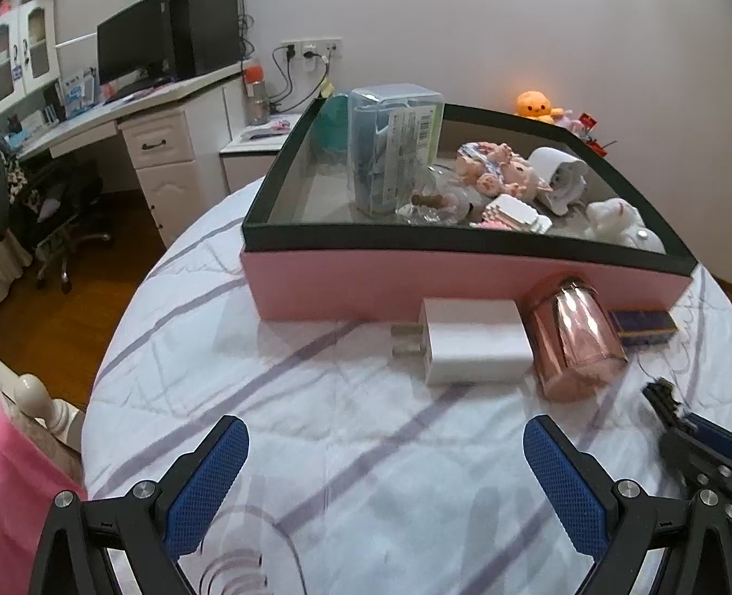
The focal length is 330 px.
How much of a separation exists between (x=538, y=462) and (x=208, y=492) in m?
0.101

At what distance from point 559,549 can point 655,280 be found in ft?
0.535

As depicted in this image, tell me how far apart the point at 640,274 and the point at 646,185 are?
1643 millimetres

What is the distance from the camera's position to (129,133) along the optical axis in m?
0.822

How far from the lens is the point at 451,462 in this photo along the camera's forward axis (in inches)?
4.75

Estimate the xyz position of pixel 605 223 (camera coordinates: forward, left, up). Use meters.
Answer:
(0.186, -0.166, 0.056)

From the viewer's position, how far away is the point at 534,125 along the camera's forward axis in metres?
0.296

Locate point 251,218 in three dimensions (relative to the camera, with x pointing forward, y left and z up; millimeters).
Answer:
(144, 52, 36)

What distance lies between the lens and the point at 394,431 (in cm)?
13.1

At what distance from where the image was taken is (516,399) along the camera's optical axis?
5.56 inches

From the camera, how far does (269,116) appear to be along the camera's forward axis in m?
1.196

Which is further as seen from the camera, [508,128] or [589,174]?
[508,128]

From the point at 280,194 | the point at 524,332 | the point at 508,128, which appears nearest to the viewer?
the point at 524,332

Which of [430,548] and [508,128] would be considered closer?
[430,548]

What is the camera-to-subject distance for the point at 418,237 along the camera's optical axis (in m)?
0.138

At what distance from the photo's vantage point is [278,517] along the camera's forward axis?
103 millimetres

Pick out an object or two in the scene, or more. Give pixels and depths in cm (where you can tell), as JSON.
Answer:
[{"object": "plain pale wall", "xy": [553, 37]}, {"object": "socket strip", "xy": [313, 48], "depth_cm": 104.4}, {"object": "quilt", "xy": [391, 534], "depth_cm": 10.1}, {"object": "white desk", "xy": [135, 107], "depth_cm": 75.6}, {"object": "dark monitor", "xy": [131, 41]}, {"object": "hair clip", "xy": [661, 393], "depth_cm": 12.0}]

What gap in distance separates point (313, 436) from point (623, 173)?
170.4 centimetres
